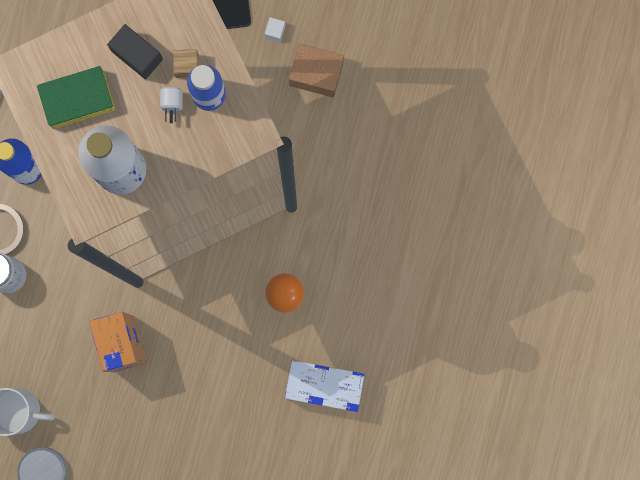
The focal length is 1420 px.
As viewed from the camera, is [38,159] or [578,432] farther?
[578,432]

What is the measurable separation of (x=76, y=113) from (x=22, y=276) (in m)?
0.724

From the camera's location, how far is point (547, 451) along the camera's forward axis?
8.425ft

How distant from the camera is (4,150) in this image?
7.960 feet

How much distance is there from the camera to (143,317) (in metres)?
2.589

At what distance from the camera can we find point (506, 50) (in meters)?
2.643

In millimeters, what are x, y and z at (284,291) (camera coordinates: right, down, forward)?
(-63, 92, 2519)

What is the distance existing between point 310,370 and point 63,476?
0.481 metres

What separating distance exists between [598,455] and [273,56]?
94.5cm

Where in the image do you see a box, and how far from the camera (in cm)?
(324,386), 250.3 cm

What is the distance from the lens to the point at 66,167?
6.317 ft

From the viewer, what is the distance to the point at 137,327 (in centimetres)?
258.6

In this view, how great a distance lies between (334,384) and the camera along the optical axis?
2.503 m

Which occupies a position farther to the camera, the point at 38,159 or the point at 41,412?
the point at 41,412

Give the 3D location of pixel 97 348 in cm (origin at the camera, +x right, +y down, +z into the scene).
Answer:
(-37.9, 18.5, 241.4)

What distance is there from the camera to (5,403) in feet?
8.423

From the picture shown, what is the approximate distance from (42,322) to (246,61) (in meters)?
0.611
